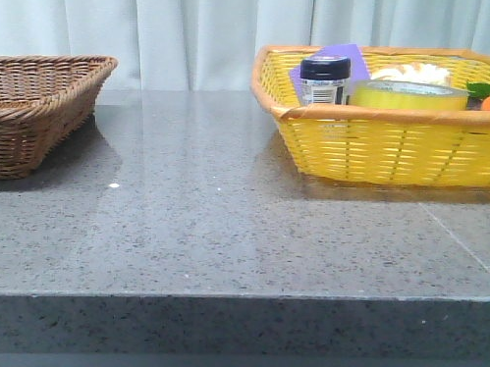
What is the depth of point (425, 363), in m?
0.291
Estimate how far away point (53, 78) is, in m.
0.659
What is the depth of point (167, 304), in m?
0.254
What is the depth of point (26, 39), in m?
0.830
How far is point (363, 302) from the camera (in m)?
0.251
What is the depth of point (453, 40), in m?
0.835
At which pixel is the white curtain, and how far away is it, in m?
(153, 41), 0.800 m
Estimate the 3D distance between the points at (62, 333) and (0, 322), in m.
0.033
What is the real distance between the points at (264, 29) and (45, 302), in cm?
68.1
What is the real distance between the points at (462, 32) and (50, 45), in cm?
70.9
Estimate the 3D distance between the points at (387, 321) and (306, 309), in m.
0.043
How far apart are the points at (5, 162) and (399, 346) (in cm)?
31.8
